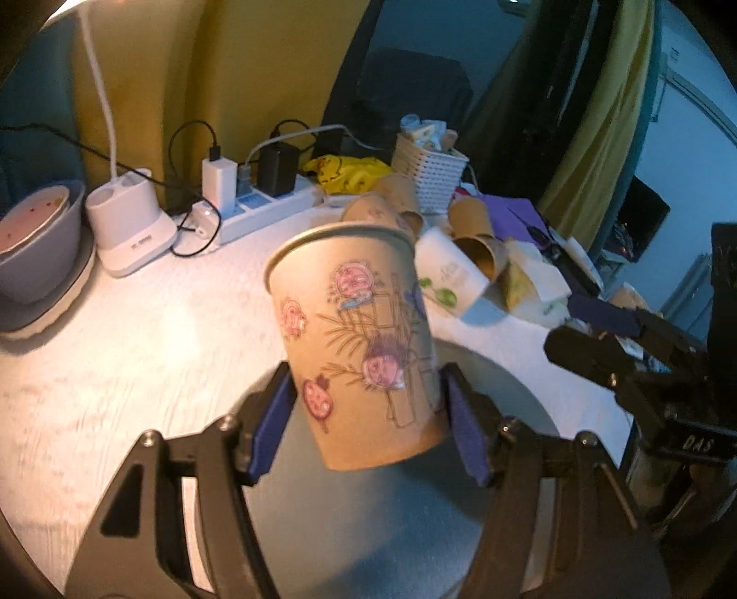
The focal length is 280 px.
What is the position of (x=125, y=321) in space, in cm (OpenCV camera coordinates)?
(-21.9, 2.2, 18.6)

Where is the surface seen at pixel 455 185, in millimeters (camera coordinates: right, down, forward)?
(156, -198, 451)

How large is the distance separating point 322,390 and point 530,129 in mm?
1128

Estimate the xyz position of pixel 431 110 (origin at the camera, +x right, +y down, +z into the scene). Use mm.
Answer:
(161, -465, 576)

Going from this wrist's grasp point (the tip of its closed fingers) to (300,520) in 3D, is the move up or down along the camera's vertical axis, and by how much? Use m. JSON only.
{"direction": "down", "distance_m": 0.103}

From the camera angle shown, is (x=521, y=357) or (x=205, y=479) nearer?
(x=205, y=479)

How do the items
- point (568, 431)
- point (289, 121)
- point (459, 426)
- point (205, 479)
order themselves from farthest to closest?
point (289, 121) > point (568, 431) > point (459, 426) > point (205, 479)

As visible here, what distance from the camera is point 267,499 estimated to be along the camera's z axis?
0.445 ft

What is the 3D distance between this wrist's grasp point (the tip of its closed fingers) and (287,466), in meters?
0.095

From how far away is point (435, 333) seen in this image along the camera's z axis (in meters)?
0.279

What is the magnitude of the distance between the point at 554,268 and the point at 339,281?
34.1 cm

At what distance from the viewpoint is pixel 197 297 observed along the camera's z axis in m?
0.233

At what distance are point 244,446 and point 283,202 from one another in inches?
13.15

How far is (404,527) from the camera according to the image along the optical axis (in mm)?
141

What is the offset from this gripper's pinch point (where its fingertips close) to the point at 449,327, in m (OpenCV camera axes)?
(0.089, -0.003, 0.159)

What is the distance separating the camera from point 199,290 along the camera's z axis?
0.786 feet

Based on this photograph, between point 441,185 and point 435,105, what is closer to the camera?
point 441,185

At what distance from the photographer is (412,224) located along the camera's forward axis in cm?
36.6

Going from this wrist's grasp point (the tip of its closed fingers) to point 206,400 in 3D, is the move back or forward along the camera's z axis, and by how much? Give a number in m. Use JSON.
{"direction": "forward", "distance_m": 0.041}

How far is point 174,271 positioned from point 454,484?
1.060 feet

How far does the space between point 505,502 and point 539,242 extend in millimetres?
538

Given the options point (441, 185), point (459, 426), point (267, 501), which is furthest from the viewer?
point (441, 185)

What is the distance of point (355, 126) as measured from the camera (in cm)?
46.4

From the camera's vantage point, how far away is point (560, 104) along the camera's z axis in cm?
65.9

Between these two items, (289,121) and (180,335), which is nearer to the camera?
(180,335)

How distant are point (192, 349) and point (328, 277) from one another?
170 millimetres

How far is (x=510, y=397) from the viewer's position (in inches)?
9.28
